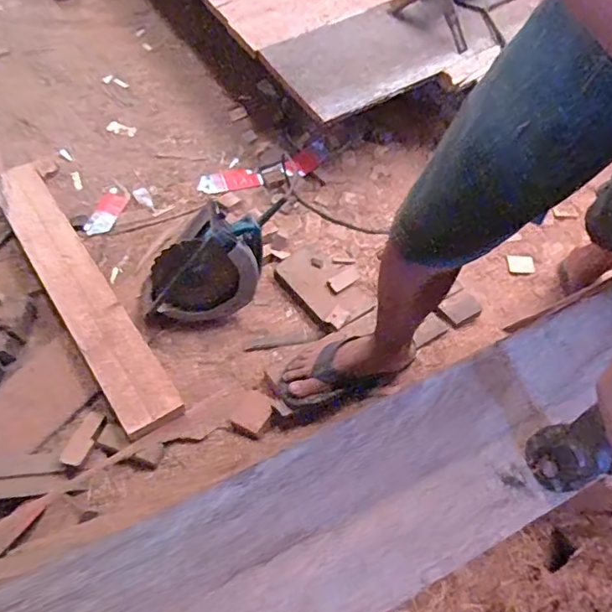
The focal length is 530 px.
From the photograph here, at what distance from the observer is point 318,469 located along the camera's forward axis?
23.5 cm

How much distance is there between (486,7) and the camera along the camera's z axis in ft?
4.95

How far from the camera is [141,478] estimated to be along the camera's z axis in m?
0.95

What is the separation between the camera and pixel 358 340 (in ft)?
3.34

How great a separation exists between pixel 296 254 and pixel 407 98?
0.61m

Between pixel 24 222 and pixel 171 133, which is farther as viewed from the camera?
pixel 171 133

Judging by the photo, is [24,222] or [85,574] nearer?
[85,574]

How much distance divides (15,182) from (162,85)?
52.7cm

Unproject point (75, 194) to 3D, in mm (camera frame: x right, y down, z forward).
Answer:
(-605, -291, 1364)

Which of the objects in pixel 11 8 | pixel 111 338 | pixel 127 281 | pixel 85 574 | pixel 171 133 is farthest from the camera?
pixel 11 8

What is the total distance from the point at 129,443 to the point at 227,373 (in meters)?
0.23

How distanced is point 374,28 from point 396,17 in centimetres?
7.3

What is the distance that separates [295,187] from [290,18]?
443 mm

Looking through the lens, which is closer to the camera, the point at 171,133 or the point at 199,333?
the point at 199,333

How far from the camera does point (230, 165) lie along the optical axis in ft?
4.67

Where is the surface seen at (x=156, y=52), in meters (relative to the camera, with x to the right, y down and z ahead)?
(-0.471, -0.798, 1.640)

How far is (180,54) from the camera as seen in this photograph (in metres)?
1.63

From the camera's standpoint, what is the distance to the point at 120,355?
1035mm

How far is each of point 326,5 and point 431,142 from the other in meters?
0.47

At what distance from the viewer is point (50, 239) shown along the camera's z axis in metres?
1.25

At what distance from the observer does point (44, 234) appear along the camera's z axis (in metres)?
1.25

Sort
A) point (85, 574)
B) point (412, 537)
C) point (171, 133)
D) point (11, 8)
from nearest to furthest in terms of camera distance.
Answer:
1. point (85, 574)
2. point (412, 537)
3. point (171, 133)
4. point (11, 8)

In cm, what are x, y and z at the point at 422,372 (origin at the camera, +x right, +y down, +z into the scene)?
(23.0, 13.2, 105.8)
